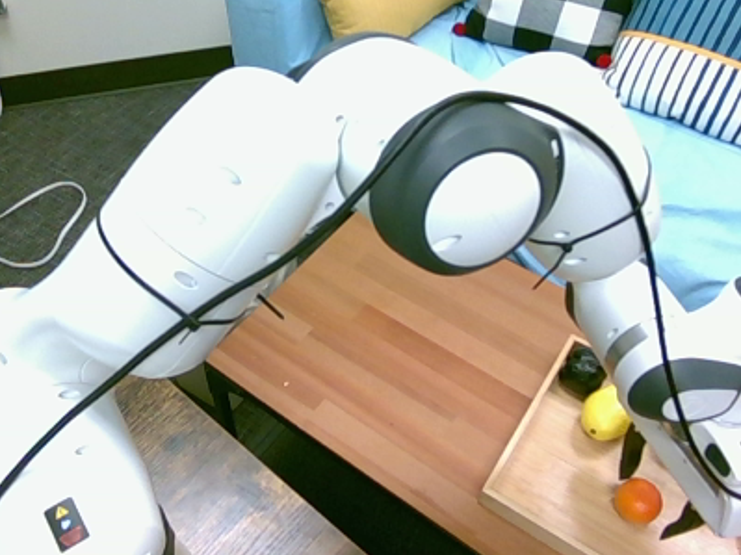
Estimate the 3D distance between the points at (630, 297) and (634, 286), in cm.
1.6
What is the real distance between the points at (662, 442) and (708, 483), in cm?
7.4
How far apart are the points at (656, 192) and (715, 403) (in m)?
0.265
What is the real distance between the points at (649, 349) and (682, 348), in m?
0.027
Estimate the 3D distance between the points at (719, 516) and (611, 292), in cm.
25.8
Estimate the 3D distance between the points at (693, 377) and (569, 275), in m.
0.202
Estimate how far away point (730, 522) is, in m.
0.730
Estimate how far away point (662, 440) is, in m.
0.829
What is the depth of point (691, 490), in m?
0.787
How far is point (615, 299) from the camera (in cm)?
72.2
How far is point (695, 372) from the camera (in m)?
0.650
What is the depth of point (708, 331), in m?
0.665
